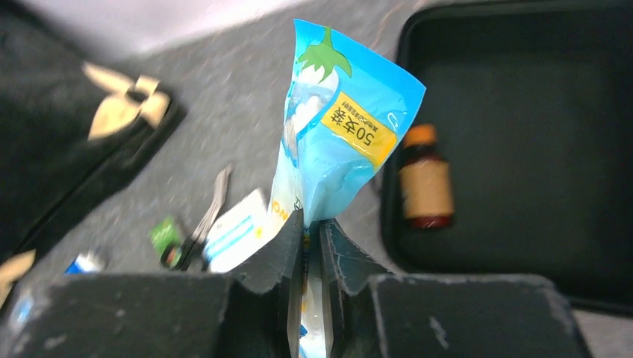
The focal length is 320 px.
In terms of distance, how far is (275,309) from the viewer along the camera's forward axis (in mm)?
62

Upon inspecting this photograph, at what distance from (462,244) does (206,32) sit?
0.456 metres

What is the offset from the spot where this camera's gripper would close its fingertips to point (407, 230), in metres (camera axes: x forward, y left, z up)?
(0.184, -0.097, -0.036)

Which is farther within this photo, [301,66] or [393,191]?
[393,191]

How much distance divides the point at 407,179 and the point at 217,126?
10.51 inches

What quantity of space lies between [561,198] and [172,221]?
0.424 meters

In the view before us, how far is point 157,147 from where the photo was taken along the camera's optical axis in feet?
1.488

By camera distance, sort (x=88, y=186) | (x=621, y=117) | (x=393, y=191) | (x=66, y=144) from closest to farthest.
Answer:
(x=393, y=191), (x=621, y=117), (x=66, y=144), (x=88, y=186)

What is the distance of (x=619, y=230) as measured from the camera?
0.286 m

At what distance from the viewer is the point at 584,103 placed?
0.318 metres

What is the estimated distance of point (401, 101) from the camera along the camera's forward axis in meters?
0.132

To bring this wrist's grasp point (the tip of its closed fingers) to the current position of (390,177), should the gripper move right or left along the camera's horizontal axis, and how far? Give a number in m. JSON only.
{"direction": "right", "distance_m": 0.065}

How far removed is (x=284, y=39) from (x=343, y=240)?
1.323ft

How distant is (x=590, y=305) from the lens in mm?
252

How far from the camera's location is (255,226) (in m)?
0.365

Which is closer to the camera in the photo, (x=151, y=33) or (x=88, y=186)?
(x=88, y=186)

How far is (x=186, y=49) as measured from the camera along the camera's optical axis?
19.29 inches

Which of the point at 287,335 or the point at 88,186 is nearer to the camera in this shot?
the point at 287,335

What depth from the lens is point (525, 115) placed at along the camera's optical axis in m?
0.331

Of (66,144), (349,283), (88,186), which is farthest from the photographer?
(88,186)

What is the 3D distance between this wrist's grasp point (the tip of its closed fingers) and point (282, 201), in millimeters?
21

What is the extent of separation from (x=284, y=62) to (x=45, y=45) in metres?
0.317

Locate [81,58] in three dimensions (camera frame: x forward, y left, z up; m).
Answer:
(0.455, 0.332, 0.173)

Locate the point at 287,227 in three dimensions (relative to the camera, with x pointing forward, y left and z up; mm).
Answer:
(119, 10, -17)

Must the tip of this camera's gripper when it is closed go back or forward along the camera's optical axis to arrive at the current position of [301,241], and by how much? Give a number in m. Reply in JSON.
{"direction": "back", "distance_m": 0.028}

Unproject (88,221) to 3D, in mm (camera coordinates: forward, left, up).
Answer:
(458, 324, -59)

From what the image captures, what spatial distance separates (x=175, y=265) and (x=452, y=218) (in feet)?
1.025
